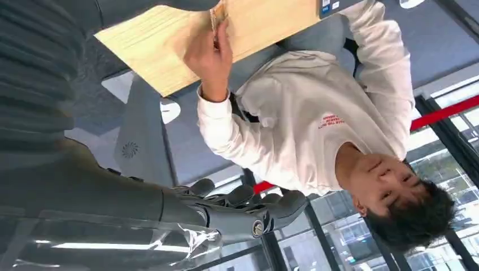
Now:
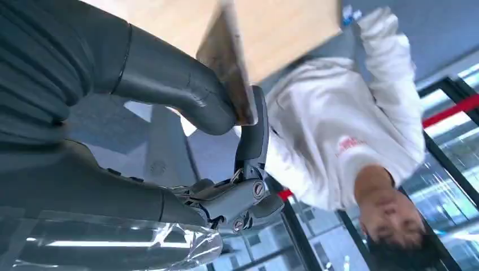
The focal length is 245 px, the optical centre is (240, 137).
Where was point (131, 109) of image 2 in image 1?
[109, 88]
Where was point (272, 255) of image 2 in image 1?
[240, 254]
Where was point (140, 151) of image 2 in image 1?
[113, 133]
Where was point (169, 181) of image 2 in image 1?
[140, 164]
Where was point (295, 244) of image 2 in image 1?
[265, 246]
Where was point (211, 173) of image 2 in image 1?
[187, 167]
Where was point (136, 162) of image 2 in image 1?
[108, 144]
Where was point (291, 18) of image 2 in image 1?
out of view
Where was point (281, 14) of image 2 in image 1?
out of view
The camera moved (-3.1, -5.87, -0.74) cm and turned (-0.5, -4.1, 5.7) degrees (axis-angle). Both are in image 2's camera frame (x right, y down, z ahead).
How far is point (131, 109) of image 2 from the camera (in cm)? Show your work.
Same point in image 1: (109, 88)
Lens distortion: small
Without the rotation = (109, 88) rotated by (0.5, 4.1, -5.7) degrees = (126, 100)
Parallax in y = 100 − 109 = -9 px, too small to triangulate
Depth ≈ 153.8 cm
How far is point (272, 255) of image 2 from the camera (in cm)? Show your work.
Same point in image 1: (240, 254)
Lens distortion: small
Without the rotation = (240, 254) rotated by (0.5, 4.1, -5.7) degrees = (269, 250)
Parallax in y = 250 − 255 = -5 px, too small to triangulate
Depth ≈ 321.7 cm
